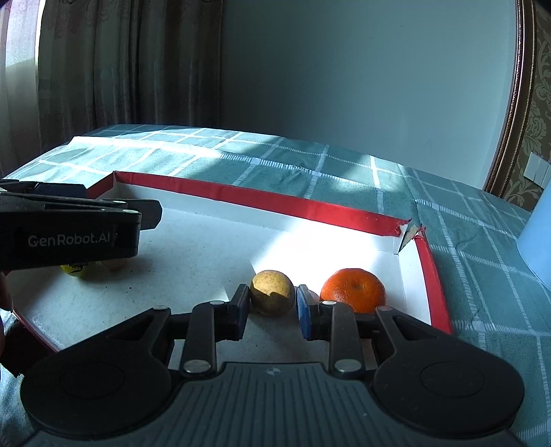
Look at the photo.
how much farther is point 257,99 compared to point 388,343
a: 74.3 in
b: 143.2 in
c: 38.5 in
c: 38.5 in
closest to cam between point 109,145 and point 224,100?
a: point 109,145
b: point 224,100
a: point 109,145
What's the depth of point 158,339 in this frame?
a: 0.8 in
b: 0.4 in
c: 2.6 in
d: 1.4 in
c: 2.6 in
